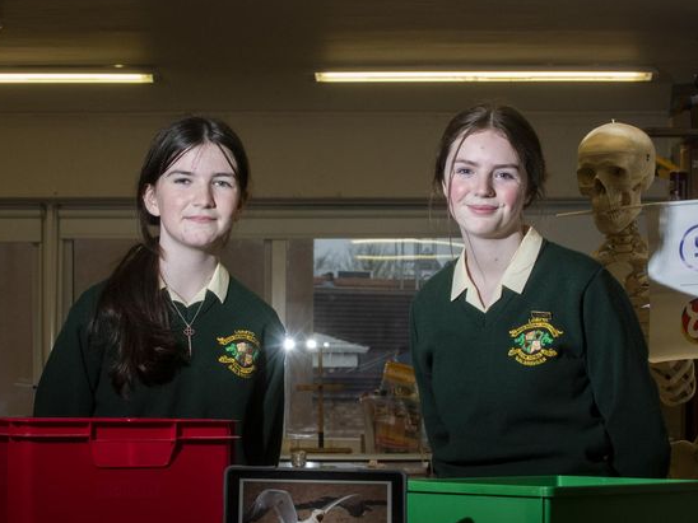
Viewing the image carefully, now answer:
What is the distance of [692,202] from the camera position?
11.7 ft

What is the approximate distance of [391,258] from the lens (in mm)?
10054

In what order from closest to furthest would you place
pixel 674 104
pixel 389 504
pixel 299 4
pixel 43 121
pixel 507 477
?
1. pixel 389 504
2. pixel 507 477
3. pixel 299 4
4. pixel 674 104
5. pixel 43 121

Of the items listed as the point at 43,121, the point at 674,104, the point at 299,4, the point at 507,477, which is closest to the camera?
the point at 507,477

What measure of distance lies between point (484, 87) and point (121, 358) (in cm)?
659

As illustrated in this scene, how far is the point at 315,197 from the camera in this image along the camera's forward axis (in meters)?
9.74

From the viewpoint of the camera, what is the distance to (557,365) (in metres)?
2.41

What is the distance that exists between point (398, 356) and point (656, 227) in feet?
20.6

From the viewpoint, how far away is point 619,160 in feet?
13.6

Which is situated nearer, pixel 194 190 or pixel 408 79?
pixel 194 190

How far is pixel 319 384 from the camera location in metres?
9.68

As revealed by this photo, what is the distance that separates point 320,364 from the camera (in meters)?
9.91

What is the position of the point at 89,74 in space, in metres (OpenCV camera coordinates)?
(-1.45, -1.05, 8.35)

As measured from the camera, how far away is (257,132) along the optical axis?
31.7 feet

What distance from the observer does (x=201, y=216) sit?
8.32ft

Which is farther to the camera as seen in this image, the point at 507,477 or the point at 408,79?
the point at 408,79

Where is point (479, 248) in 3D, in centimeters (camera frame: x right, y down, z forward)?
(22, -2, 249)

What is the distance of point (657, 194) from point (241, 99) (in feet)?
9.21

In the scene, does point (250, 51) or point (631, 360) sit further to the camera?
point (250, 51)

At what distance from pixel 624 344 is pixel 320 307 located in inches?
301

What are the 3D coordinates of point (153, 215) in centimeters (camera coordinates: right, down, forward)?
(-35, -8, 265)

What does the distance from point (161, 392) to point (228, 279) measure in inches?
9.7

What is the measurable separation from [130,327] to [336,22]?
4.90 meters
